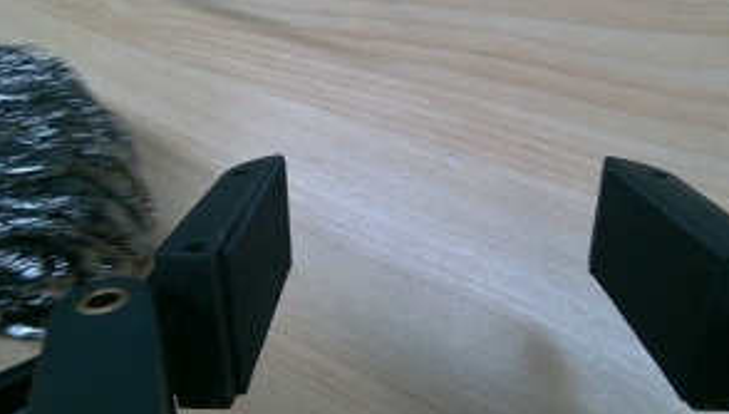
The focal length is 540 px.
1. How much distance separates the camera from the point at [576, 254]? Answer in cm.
12.9
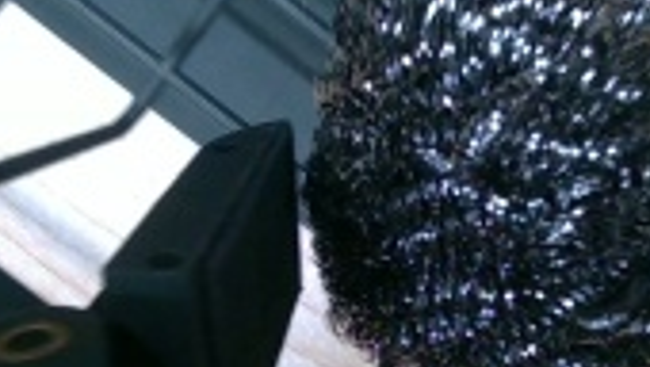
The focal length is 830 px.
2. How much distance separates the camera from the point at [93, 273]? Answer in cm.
19.4
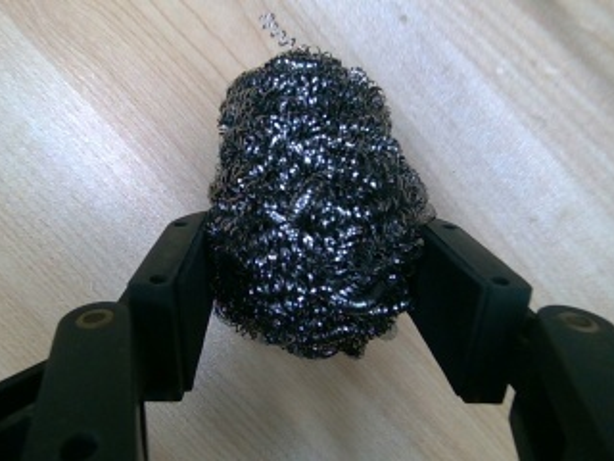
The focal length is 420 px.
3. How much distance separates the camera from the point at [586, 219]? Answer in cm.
13.2
